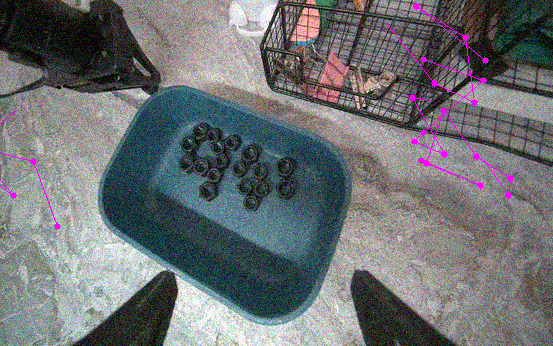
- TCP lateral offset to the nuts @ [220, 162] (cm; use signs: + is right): -6
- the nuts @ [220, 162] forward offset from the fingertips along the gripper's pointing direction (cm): 17
